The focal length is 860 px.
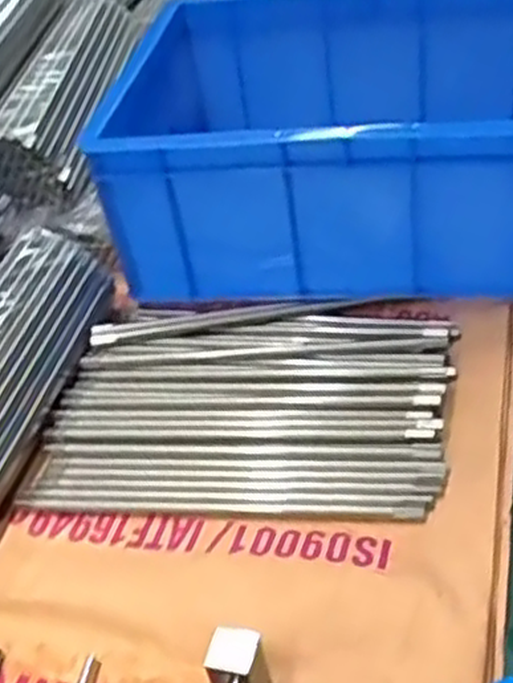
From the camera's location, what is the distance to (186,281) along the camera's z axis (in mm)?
601

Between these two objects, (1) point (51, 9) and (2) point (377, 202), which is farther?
(1) point (51, 9)

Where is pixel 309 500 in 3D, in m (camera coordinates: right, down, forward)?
(0.030, 0.089, 0.479)

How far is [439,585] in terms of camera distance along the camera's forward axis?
420 millimetres

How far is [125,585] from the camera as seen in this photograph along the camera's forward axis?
450mm

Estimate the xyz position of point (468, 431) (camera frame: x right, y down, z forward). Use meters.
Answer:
(0.122, 0.052, 0.494)

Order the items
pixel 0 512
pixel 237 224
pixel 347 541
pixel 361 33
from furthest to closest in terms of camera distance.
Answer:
1. pixel 361 33
2. pixel 237 224
3. pixel 0 512
4. pixel 347 541

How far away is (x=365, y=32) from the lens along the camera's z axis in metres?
0.716

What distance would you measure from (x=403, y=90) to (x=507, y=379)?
314 mm

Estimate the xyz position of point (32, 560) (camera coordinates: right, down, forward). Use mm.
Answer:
(-124, 121, 476)

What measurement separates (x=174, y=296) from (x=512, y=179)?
23.8 centimetres

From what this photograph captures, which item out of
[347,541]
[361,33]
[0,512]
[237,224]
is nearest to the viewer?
[347,541]

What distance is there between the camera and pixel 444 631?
0.398 m

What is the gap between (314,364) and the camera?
1.787ft

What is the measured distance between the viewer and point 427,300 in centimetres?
58.1

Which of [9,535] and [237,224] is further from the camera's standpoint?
[237,224]

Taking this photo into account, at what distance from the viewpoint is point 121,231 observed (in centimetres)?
58.5

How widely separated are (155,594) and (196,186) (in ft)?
0.827

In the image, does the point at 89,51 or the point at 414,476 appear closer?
the point at 414,476

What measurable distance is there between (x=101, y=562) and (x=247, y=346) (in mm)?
175

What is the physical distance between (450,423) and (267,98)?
1.262ft

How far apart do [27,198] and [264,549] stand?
0.327m

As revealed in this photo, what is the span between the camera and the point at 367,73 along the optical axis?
0.737 m
